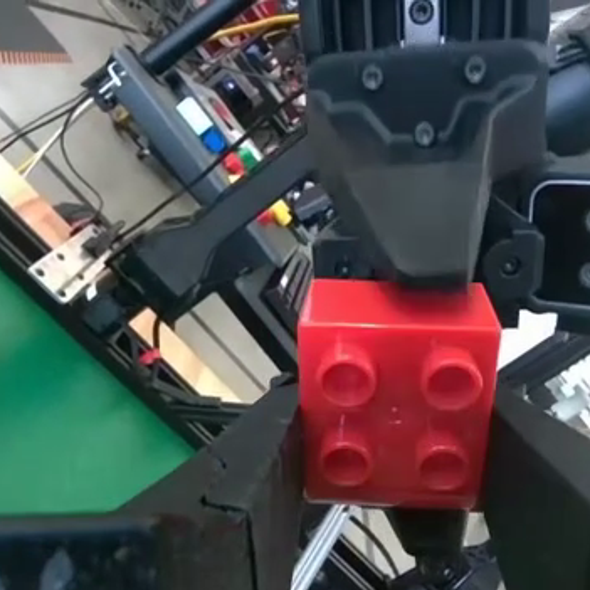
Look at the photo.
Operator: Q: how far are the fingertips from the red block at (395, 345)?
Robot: 1.1 in
